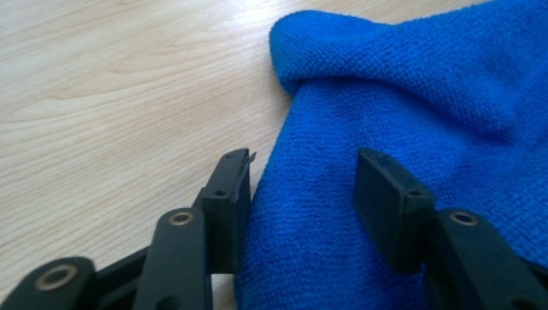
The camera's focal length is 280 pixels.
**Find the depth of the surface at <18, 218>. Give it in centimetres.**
10.6 cm.

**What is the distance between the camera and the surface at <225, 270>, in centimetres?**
7.3 cm.

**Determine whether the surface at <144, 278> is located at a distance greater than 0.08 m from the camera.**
Nope.

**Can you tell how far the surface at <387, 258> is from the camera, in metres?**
0.074 m.

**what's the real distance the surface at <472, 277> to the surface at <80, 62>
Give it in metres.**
0.180 m.

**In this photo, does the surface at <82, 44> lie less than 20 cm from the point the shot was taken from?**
Yep.

